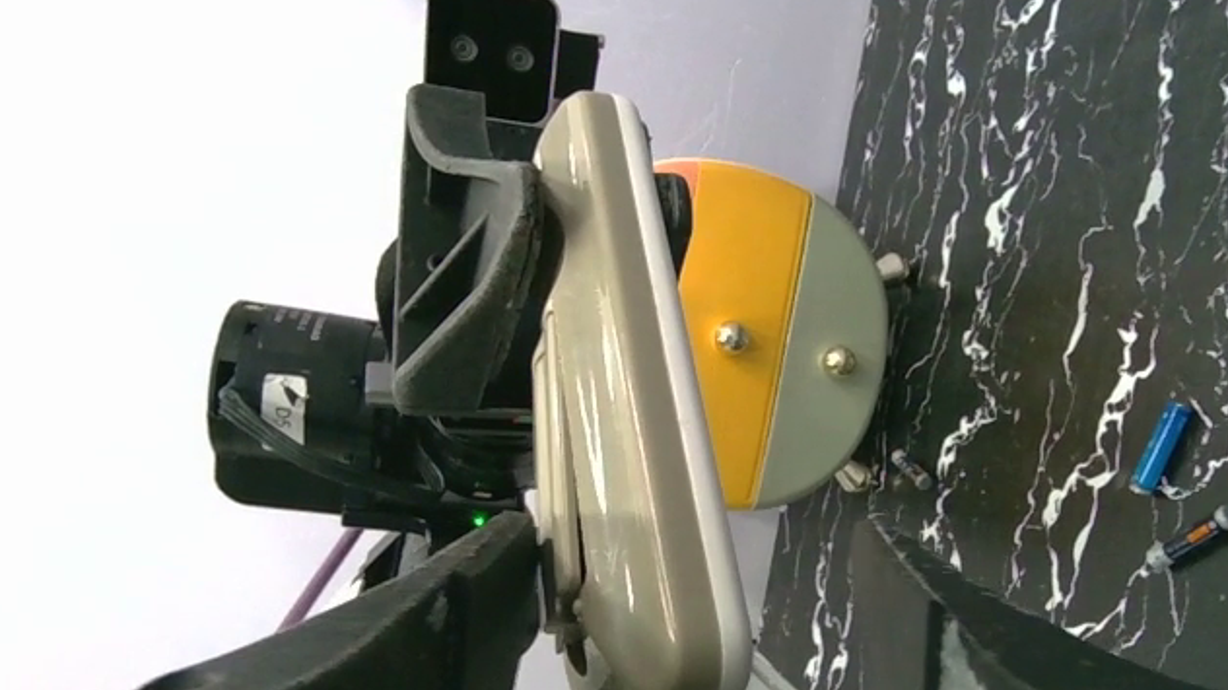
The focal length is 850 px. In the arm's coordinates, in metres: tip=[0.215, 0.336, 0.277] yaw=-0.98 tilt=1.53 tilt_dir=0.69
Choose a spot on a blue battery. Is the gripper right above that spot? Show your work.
Blue battery: pixel (1176, 416)
Spot straight below the gripper: (689, 533)
Error right in the picture: about -0.086 m (measured parallel to the ground, though from here the point appears right of the landing spot)
Error up in the picture: about 0.139 m
Picture right, in the arm's axes = (cos(yaw), sin(yaw)) = (cos(-0.98), sin(-0.98)) = (0.557, -0.830)
Picture up, in the arm's axes = (-sin(yaw), cos(yaw)) = (0.830, 0.557)
Move = error right * picture right + error up * picture up = -0.086 * (0.557, -0.830) + 0.139 * (0.830, 0.557) = (0.067, 0.149) m
Goal = tip + move = (0.215, 0.336) + (0.067, 0.149) = (0.282, 0.485) m
Length of the move = sqrt(0.067^2 + 0.149^2) = 0.163 m
Lined up (within 0.02 m)? 0.163 >= 0.02, so no
